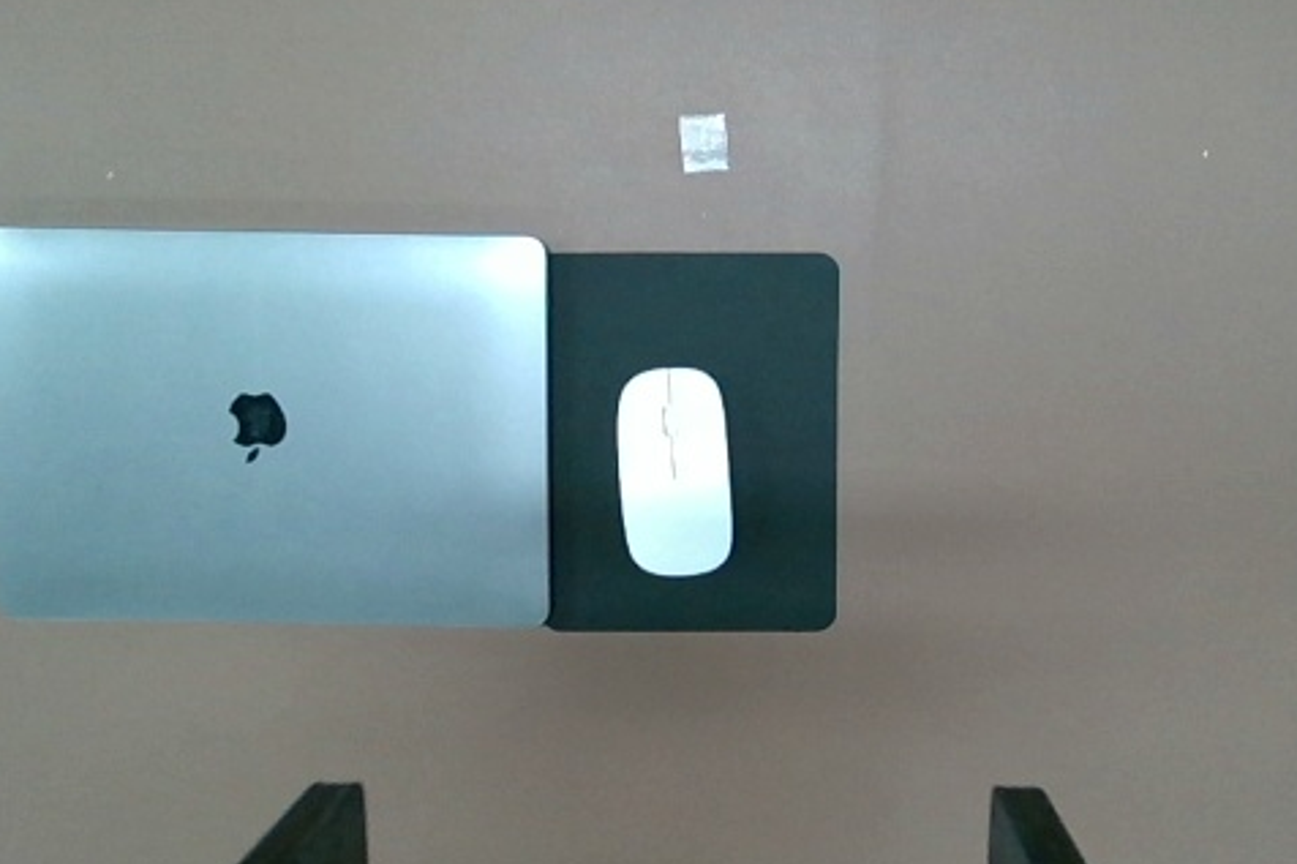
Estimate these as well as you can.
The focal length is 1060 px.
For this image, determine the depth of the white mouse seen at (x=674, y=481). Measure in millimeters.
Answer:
566
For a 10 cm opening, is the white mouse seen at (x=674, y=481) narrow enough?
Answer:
Yes
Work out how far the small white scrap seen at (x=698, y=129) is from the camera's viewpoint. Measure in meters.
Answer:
0.548
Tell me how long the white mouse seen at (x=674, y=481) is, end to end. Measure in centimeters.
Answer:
11.2
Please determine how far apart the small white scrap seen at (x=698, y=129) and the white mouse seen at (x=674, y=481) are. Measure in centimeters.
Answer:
18.5
